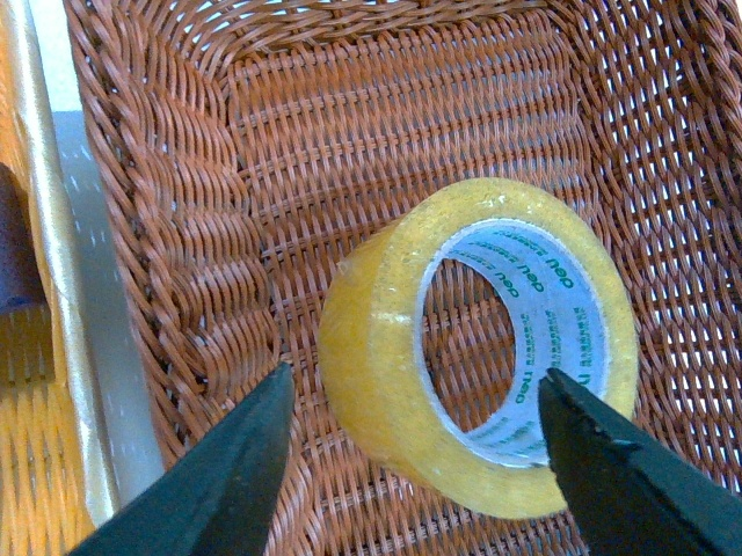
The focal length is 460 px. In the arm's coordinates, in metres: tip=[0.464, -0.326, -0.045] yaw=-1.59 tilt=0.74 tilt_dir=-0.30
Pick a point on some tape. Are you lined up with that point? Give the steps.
Tape: at (383, 348)
Going straight down, the gripper lands at: (365, 377)
Gap right in the image ≈ 0.006 m
Gap up in the image ≈ 0.009 m
Image right, in the arm's axes = (cos(yaw), sin(yaw)) = (cos(-1.59), sin(-1.59)) = (-0.019, -1.000)
Image up, in the arm's axes = (-sin(yaw), cos(yaw)) = (1.000, -0.019)
Move = gap right × image right + gap up × image up = 0.006 × (-0.019, -1.000) + 0.009 × (1.000, -0.019) = (0.009, -0.006) m
Goal = tip + move = (0.464, -0.326) + (0.009, -0.006) = (0.473, -0.332) m
Distance to move = √(0.009² + (-0.006)²) = 0.011 m
Lined up (within 0.02 m)? 0.011 < 0.02, so yes
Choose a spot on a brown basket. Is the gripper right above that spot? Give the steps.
Brown basket: at (347, 116)
Going straight down, the gripper lands at: (365, 377)
Gap right in the image ≈ 0.003 m
Gap up in the image ≈ 0.117 m
Image right, in the arm's axes = (cos(yaw), sin(yaw)) = (cos(-1.59), sin(-1.59)) = (-0.019, -1.000)
Image up, in the arm's axes = (-sin(yaw), cos(yaw)) = (1.000, -0.019)
Move = gap right × image right + gap up × image up = 0.003 × (-0.019, -1.000) + 0.117 × (1.000, -0.019) = (0.117, -0.005) m
Goal = tip + move = (0.464, -0.326) + (0.117, -0.005) = (0.581, -0.331) m
Distance to move = √(0.117² + (-0.005)²) = 0.117 m
Lined up (within 0.02 m)? 0.117 ≥ 0.02, so no
